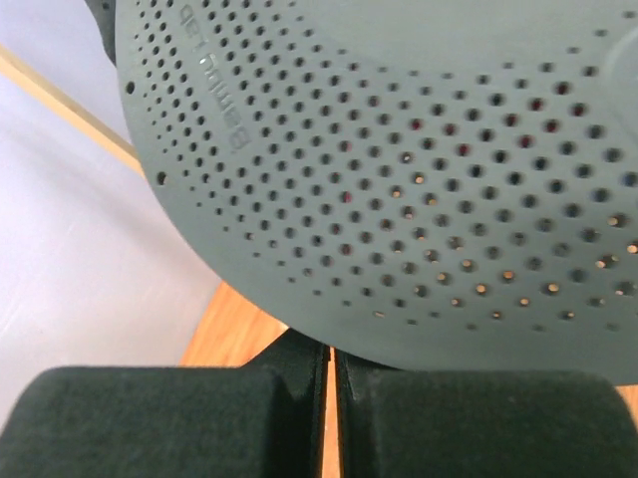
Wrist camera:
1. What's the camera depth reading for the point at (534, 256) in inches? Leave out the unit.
2.8
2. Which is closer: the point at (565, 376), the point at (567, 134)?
point at (565, 376)
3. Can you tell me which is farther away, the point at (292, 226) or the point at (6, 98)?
point at (6, 98)
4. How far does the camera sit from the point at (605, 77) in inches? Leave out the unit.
2.6
